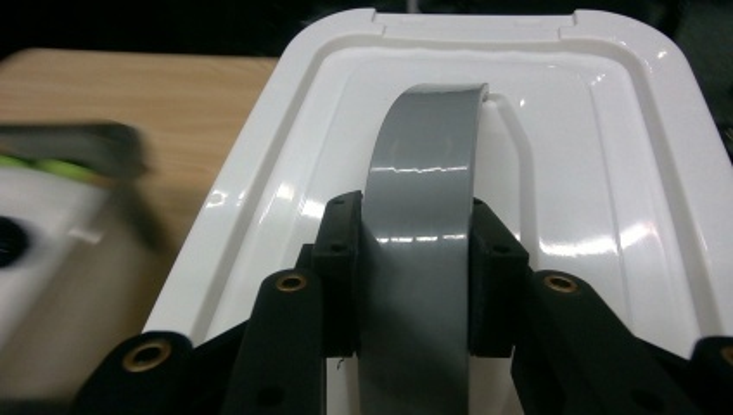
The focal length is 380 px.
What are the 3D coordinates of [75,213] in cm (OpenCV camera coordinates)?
(-13.1, 0.3, 16.8)

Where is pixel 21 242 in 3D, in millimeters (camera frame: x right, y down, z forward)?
(-141, 15, 153)

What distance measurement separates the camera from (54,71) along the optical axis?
1.597ft

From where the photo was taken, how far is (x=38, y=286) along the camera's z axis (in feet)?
0.479

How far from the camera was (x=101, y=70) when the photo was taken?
0.478 meters

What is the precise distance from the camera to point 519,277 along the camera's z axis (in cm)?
7.3

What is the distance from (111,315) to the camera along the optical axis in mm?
179

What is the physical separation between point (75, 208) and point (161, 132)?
0.235 meters

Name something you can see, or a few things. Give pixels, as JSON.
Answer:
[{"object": "lid", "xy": [586, 173]}]

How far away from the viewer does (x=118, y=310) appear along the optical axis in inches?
7.21

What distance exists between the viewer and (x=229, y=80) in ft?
1.404

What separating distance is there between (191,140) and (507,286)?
36.0cm

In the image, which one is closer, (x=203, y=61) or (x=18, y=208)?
(x=18, y=208)

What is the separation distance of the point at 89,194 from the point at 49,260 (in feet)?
0.116

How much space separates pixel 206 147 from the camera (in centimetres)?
35.5

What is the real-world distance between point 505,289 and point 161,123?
40.7 centimetres

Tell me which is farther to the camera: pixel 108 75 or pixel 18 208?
pixel 108 75
